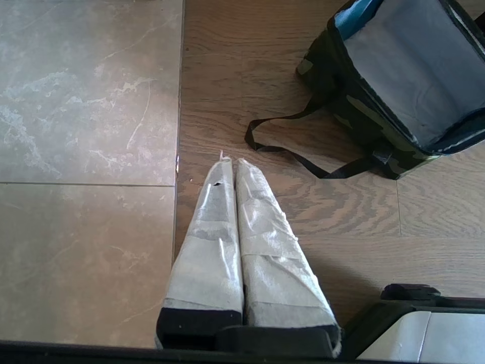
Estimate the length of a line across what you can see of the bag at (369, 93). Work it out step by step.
True size ≈ 26.8 cm
Opposite edges: (321, 34), (425, 163)
Size in the image = √((425 - 321)² + (163 - 34)²) = 166 px
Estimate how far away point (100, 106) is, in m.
0.703
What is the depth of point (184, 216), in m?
0.649
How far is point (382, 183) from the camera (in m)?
0.647
